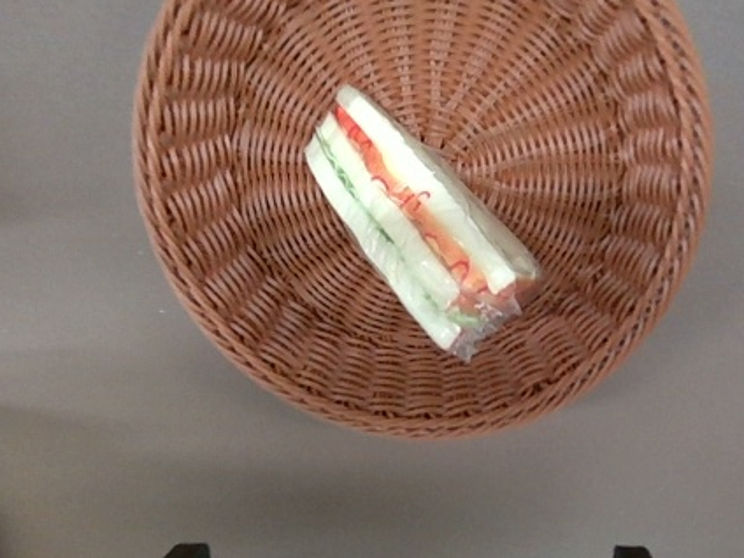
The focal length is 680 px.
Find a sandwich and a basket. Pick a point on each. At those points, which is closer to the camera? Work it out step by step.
Sandwich: pixel (416, 223), depth ≈ 31.0 cm
Basket: pixel (237, 65), depth ≈ 36.2 cm
Compare the depths: 31.0 < 36.2
Answer: sandwich
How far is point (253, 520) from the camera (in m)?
0.485
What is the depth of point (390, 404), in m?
0.403
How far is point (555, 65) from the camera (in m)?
0.362
